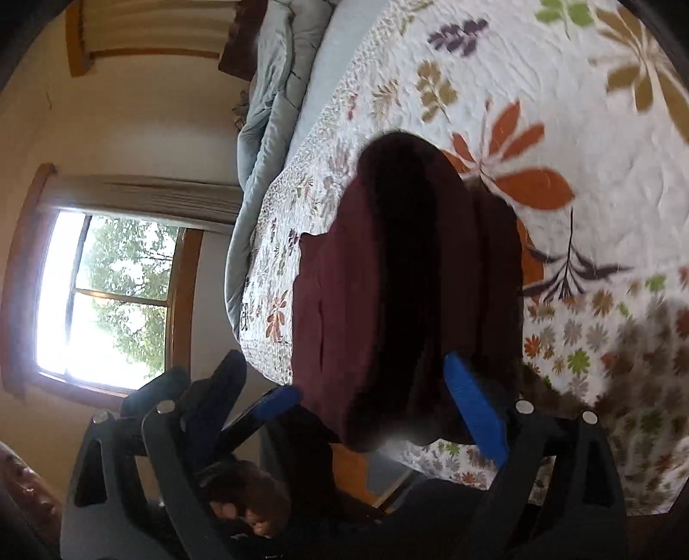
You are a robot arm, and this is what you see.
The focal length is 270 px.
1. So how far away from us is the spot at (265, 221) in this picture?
About 1.060 m from the camera.
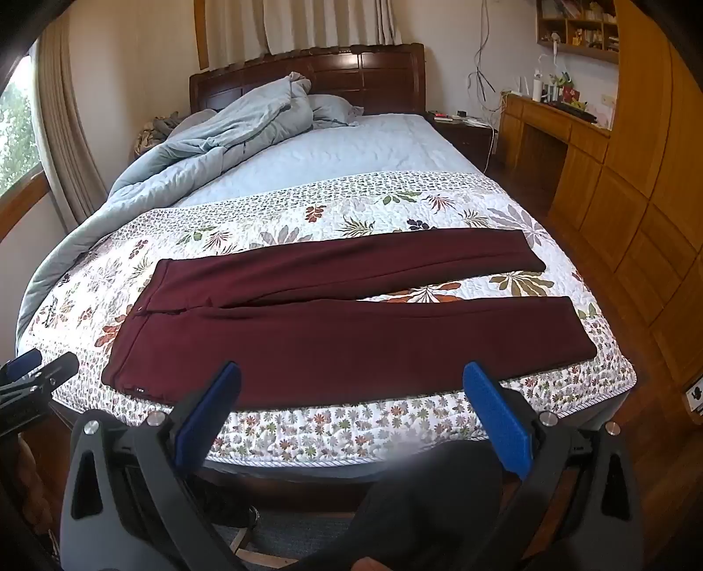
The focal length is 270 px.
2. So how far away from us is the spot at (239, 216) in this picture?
About 0.742 m from the camera.
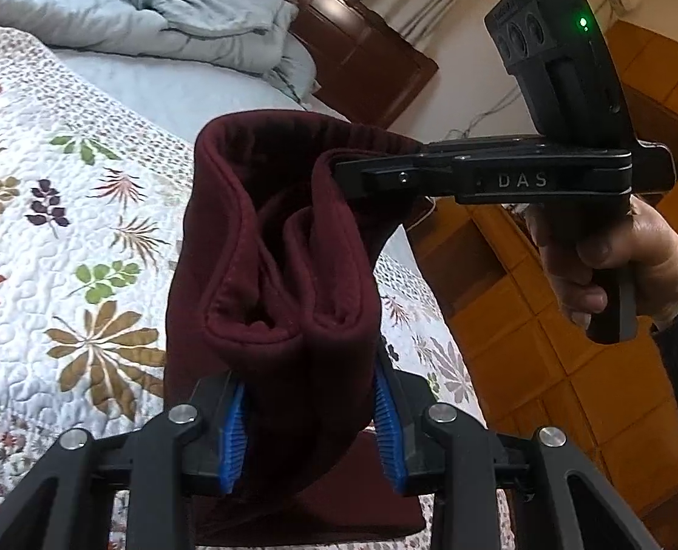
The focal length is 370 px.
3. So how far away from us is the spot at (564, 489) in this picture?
About 0.054 m from the camera.
